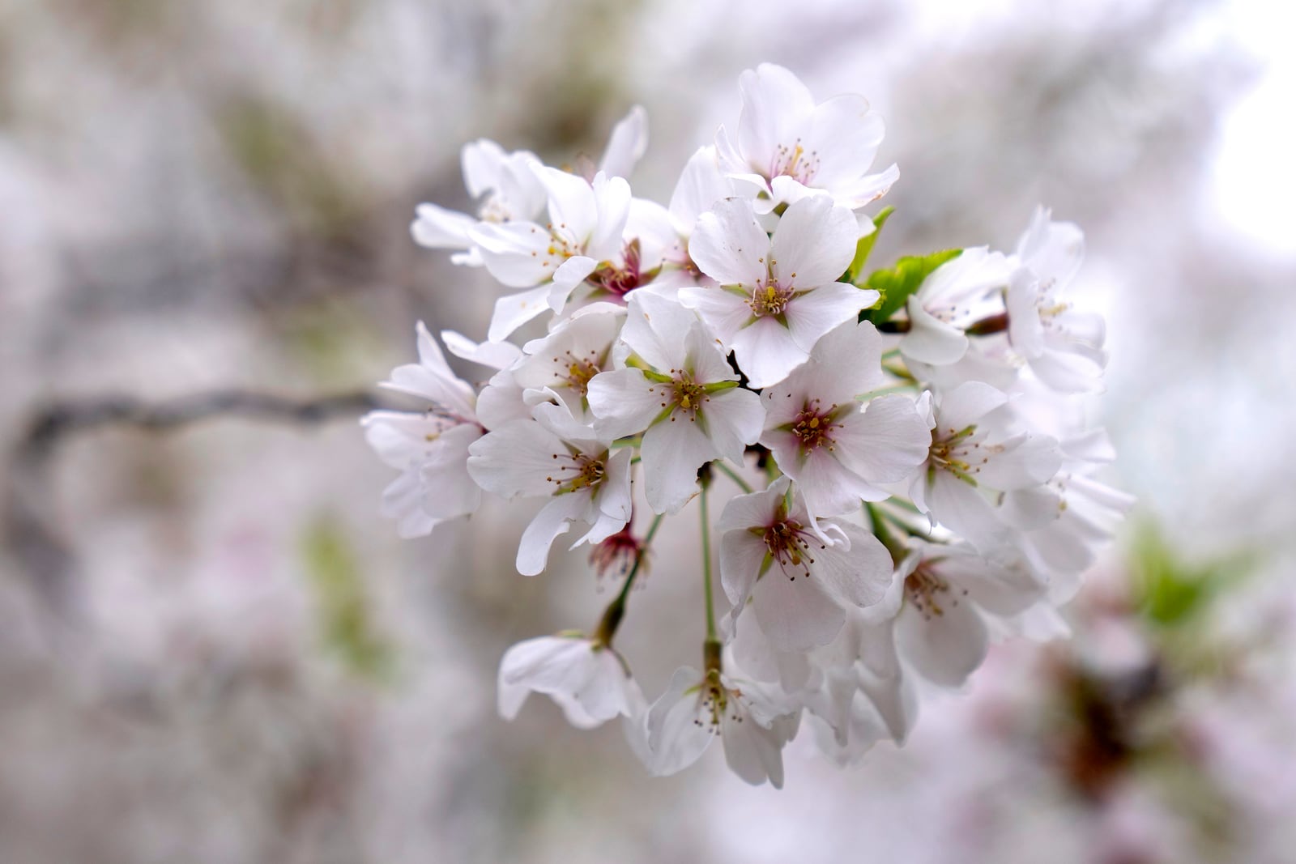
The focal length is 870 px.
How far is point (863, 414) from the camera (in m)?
0.119
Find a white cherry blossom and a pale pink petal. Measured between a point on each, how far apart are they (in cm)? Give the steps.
White cherry blossom: pixel (513, 188), depth: about 14.8 cm
Pale pink petal: pixel (678, 725), depth: about 13.4 cm
Difference across the image: about 9.0 cm
Depth difference = 14.8 - 13.4 = 1.4 cm
Distance = sqrt(difference across the image^2 + depth difference^2) = sqrt(9.0^2 + 1.4^2) = 9.1 cm
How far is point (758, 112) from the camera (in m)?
0.130
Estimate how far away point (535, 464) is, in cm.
12.6
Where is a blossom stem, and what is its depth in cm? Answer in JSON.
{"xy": [706, 566], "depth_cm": 15.2}
